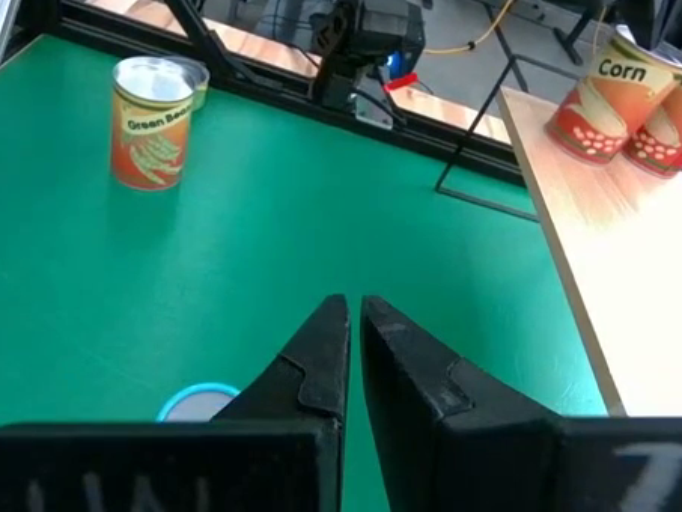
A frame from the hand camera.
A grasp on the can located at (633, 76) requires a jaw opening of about 62 millimeters.
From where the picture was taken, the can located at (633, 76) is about 402 millimeters away.
